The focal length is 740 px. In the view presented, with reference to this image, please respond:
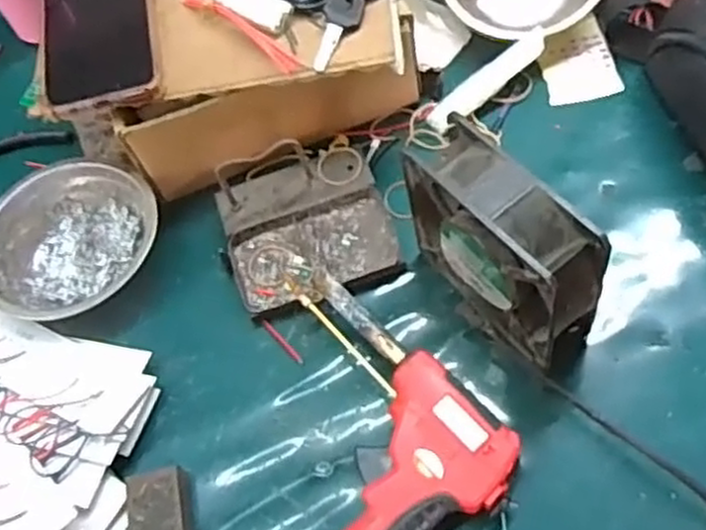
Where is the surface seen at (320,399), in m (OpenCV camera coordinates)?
(-0.020, 0.085, 0.465)

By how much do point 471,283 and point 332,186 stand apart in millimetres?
130

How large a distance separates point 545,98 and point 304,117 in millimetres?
181

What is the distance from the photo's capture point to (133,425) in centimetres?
45.8

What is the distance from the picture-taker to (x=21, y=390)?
1.561ft

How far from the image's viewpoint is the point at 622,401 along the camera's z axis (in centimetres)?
43.6

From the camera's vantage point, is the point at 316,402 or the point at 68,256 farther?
the point at 68,256

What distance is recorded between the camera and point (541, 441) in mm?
442

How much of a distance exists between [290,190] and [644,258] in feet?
0.792

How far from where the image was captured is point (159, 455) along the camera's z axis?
1.515 ft

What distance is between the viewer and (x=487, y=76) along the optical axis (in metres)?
0.549

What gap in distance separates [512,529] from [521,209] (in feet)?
0.590

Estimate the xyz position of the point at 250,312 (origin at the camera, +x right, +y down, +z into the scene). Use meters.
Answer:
(-0.068, 0.032, 0.493)

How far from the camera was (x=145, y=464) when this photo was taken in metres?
0.460

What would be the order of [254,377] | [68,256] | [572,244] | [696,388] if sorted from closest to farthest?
1. [572,244]
2. [696,388]
3. [254,377]
4. [68,256]

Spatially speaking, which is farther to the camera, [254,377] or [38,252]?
[38,252]

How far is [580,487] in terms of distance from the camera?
0.423m

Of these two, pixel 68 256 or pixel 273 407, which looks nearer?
pixel 273 407

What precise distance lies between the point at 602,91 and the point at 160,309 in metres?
0.360

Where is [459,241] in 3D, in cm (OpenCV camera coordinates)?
(6.2, -1.4, 43.1)

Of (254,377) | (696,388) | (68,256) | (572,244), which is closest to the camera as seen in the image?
(572,244)

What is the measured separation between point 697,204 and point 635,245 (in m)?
0.055

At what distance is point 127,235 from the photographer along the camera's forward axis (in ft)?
1.762
